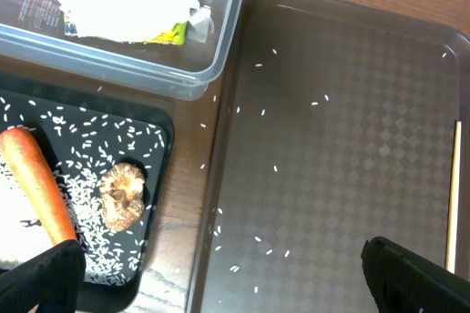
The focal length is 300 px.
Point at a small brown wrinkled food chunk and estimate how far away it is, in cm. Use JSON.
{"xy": [122, 180], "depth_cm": 28.2}
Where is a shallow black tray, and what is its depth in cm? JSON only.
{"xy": [364, 86], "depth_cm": 34.1}
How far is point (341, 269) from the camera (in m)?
0.32
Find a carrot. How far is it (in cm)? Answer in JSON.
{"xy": [23, 155], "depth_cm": 26.6}
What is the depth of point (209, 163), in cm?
31.3
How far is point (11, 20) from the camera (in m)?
0.30
